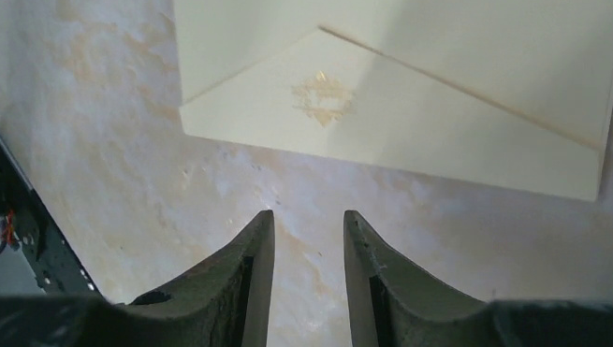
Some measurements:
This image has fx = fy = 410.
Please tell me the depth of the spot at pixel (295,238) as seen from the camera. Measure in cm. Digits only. 22.5
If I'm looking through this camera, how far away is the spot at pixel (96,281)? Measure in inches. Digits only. 16.7
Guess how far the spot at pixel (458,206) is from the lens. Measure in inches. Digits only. 6.4
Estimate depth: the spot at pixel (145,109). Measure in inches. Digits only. 11.4
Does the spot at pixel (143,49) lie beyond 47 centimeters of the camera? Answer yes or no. no
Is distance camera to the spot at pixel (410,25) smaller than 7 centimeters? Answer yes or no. no
